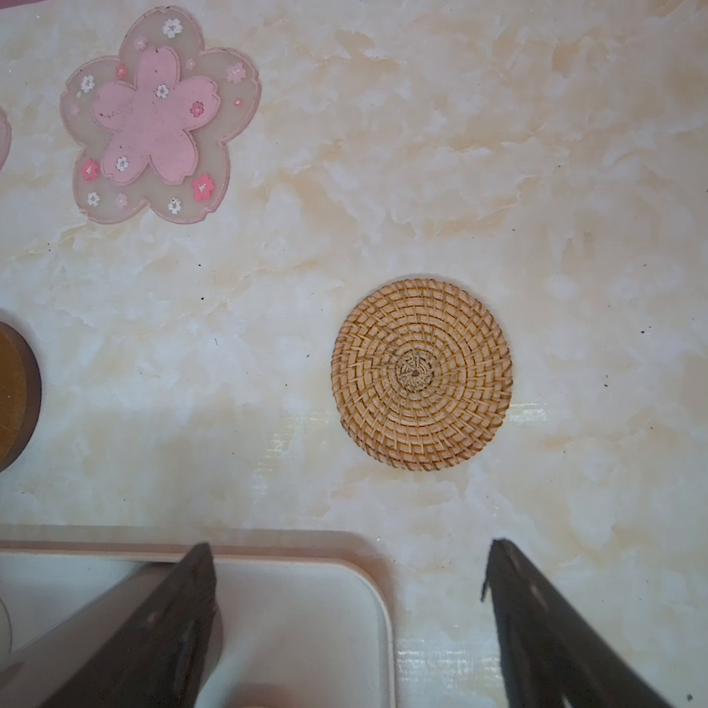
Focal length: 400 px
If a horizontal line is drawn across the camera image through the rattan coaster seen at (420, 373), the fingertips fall below it.
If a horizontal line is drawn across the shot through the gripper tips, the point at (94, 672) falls below it.
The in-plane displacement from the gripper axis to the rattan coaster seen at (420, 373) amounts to 4.5 centimeters to the right and 3.7 centimeters down.
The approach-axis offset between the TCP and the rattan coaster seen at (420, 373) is 14.2 centimeters.
